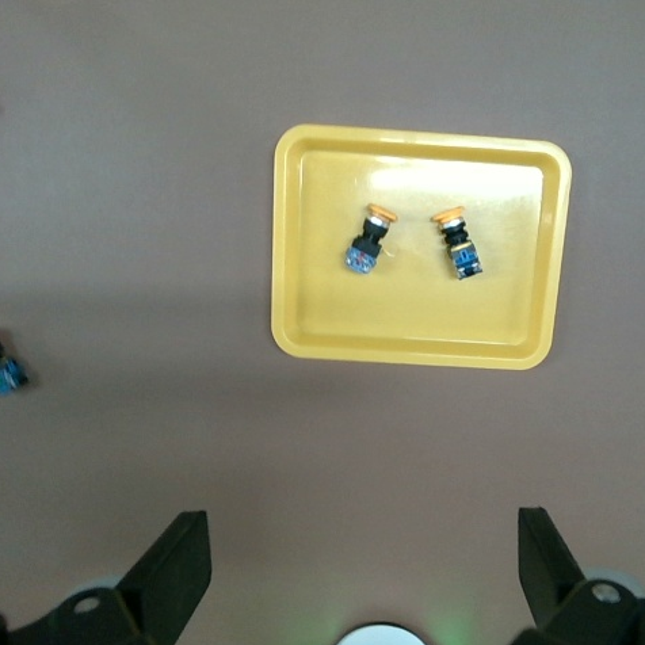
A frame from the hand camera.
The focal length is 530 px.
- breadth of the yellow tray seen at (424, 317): 33.7 cm.
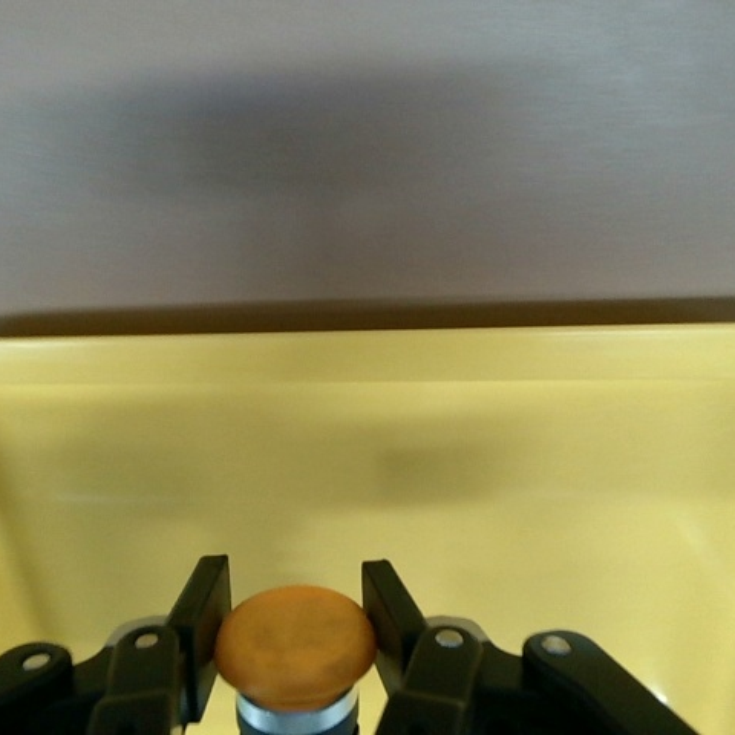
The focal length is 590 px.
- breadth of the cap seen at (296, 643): 3.1 cm.
